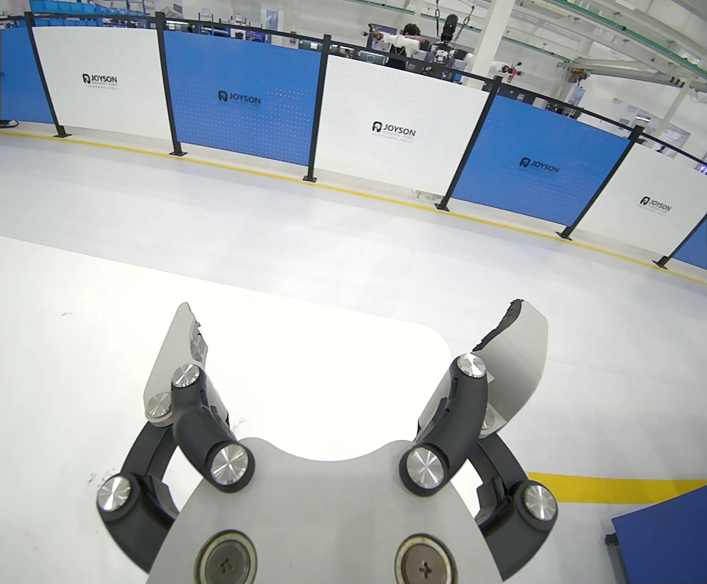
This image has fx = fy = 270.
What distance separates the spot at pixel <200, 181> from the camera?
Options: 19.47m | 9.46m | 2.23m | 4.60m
2.23m
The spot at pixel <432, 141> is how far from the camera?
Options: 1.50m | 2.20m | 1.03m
2.20m
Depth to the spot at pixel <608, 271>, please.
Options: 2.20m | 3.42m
2.20m
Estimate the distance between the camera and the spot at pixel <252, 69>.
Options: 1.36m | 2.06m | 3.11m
2.06m
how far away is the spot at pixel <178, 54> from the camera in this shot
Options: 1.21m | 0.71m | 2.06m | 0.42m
2.06m
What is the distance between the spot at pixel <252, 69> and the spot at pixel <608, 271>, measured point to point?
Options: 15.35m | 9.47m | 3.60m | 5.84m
3.60m
